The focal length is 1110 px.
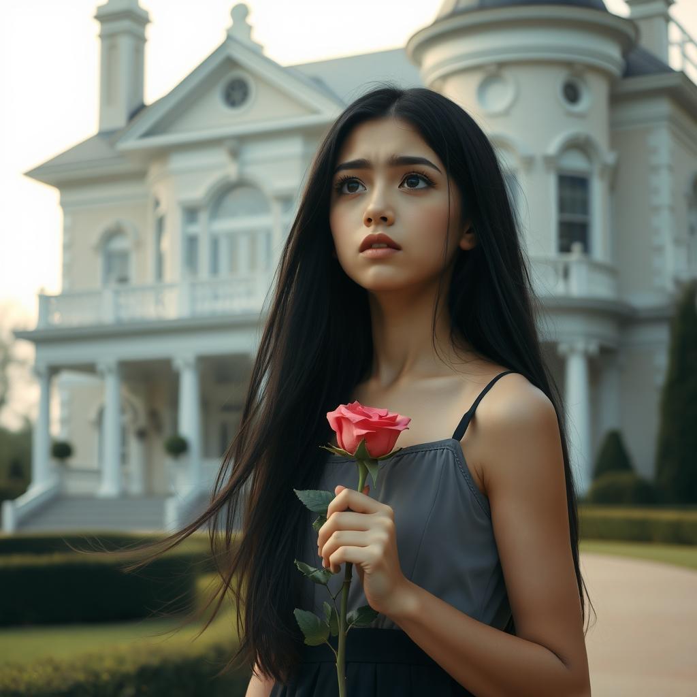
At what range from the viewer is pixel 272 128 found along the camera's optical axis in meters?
22.9

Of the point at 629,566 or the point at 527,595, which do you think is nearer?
the point at 527,595

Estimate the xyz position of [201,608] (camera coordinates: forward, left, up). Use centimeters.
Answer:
(240, 32, -56)

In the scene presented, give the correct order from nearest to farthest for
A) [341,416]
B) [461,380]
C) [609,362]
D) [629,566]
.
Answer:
1. [341,416]
2. [461,380]
3. [629,566]
4. [609,362]

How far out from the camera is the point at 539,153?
21.0 m

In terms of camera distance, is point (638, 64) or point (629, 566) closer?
point (629, 566)

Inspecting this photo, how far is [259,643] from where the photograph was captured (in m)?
2.12

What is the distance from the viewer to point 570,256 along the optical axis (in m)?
20.4

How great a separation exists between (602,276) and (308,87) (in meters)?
7.09

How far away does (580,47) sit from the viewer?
20.7 meters

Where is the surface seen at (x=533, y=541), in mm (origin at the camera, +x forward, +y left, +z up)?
(1858, -310, -324)

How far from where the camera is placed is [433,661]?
1955mm

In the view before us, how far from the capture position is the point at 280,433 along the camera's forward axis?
2.27 metres

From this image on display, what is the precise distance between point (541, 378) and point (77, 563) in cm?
1084

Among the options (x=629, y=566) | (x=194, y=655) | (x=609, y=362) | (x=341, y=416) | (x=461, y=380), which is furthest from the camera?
(x=609, y=362)

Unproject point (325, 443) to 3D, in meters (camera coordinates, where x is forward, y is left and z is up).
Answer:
(2.30, 0.05, -0.20)

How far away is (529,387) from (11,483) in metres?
26.3

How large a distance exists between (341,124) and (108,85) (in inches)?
1106

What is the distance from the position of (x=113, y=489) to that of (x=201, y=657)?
694 inches

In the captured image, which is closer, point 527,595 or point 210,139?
point 527,595

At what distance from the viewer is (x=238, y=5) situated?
2475cm

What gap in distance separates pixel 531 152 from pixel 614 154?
1856mm

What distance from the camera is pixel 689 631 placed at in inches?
317
